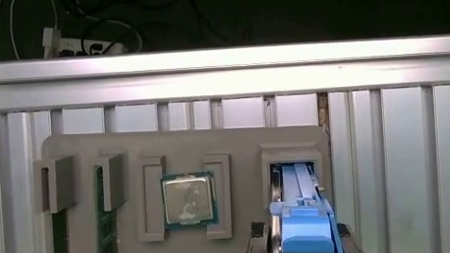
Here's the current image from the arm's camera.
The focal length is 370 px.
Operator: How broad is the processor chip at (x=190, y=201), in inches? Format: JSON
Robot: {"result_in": 1.4}
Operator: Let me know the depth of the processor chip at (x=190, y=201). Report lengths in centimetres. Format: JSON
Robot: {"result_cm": 26.1}
